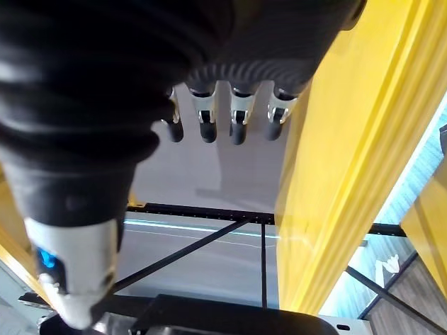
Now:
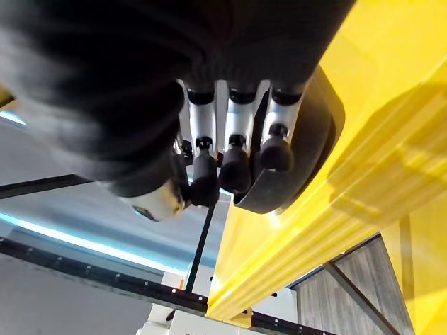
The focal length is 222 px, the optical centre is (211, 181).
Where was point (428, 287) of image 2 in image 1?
out of view
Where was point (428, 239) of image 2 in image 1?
out of view
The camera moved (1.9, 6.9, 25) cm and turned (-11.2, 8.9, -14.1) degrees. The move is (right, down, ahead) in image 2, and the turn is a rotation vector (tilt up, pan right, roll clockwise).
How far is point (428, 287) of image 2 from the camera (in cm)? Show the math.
In image 1: out of view, so can't triangulate
Depth by eye ~ 48.0 cm
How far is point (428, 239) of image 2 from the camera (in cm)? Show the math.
In image 1: out of view, so can't triangulate
Depth by eye ~ 51.8 cm
